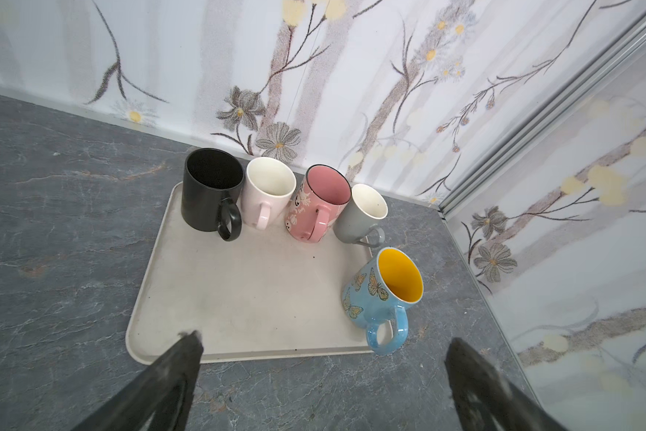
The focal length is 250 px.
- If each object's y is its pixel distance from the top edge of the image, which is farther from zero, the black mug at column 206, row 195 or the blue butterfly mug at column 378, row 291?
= the blue butterfly mug
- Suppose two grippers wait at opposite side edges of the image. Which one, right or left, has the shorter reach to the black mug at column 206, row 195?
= left
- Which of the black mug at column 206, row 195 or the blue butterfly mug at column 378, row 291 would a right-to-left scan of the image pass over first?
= the blue butterfly mug
